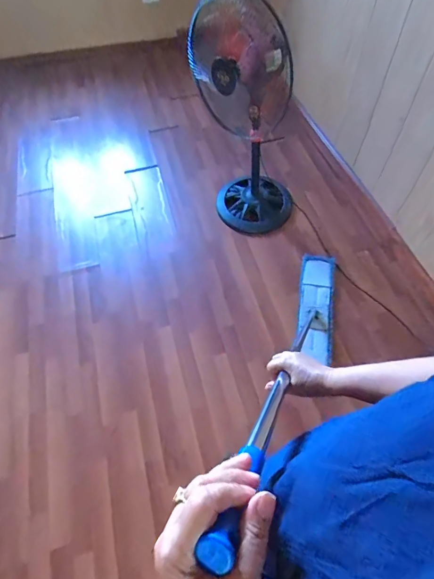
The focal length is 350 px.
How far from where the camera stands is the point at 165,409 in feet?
4.179

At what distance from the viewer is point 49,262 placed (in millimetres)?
1641

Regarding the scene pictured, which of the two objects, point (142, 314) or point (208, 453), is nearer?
point (208, 453)

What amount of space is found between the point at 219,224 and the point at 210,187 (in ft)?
1.045

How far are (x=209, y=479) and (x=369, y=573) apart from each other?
116mm

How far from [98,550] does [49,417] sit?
0.467 m

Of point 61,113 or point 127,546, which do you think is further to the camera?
point 61,113

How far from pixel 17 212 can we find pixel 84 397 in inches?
41.33

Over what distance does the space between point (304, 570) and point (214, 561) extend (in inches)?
2.41

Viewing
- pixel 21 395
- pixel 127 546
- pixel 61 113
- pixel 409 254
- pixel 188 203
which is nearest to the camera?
pixel 127 546

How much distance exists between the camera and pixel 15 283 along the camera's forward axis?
1591 millimetres

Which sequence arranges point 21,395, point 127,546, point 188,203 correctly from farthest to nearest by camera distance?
point 188,203 → point 21,395 → point 127,546

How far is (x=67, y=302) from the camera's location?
5.040 ft

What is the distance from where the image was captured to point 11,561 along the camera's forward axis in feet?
3.627

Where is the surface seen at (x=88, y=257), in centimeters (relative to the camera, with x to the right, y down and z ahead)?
(-59.9, -15.2, 165.9)

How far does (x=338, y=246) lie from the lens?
5.475 feet

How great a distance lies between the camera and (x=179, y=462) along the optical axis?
117.6cm

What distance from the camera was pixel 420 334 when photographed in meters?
1.347

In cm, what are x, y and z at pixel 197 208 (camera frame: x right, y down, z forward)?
(-9.8, -40.9, 176.5)

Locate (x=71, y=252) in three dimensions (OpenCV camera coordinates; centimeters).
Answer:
(-68.4, -17.8, 167.4)

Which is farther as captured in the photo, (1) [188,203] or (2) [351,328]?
(1) [188,203]

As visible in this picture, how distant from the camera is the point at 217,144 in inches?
76.52

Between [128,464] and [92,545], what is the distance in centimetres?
23.4
